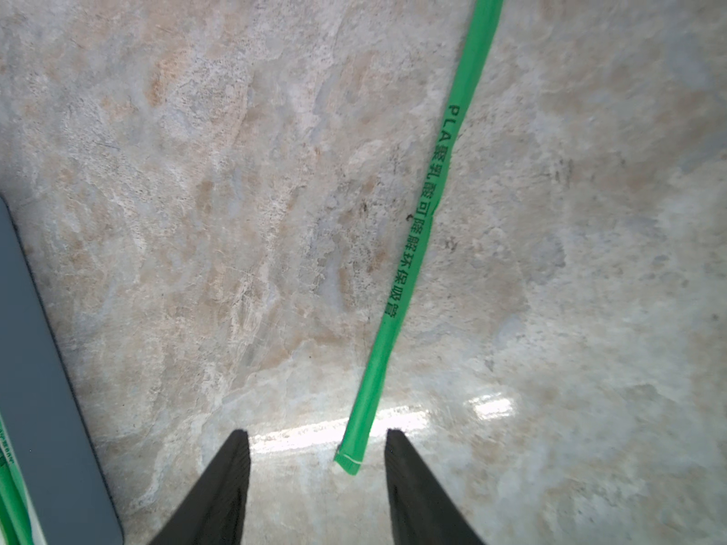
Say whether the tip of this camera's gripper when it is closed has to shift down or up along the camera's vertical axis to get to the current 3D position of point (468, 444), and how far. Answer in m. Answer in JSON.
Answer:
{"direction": "down", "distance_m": 0.027}

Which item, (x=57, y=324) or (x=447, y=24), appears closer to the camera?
(x=447, y=24)

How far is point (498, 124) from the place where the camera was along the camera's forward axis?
142 millimetres

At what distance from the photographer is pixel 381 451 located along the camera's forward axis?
0.161 metres

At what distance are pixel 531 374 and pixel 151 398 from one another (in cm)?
20.9

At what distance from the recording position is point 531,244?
145 mm

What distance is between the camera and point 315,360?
160mm

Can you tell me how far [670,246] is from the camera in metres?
0.140

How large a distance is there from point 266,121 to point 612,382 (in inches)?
7.66

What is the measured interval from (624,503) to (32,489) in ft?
0.972

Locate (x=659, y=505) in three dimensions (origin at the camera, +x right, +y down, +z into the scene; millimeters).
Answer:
(125, 93, 149)

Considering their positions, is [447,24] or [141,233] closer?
[447,24]

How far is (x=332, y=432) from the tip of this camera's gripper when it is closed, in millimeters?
74

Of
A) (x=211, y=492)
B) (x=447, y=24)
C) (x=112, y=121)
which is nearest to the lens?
(x=211, y=492)

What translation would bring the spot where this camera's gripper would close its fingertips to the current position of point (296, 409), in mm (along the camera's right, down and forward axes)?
(-25, 19, 69)

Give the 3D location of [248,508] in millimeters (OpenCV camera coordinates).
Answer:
(-68, 130, 172)

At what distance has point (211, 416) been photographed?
0.169 meters

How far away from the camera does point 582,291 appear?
0.474 ft

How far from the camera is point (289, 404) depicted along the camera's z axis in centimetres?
16.4

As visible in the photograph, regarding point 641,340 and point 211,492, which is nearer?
point 211,492

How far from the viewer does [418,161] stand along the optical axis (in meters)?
0.146

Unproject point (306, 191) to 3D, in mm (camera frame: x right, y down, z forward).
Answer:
(-30, -38, 153)

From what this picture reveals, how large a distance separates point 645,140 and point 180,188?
8.45 inches

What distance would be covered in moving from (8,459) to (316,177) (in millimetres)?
261

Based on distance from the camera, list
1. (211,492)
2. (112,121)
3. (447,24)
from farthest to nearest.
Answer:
(112,121)
(447,24)
(211,492)

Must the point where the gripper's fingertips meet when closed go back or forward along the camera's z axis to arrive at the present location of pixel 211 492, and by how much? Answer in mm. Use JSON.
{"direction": "back", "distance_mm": 30}

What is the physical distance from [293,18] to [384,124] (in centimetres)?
6.7
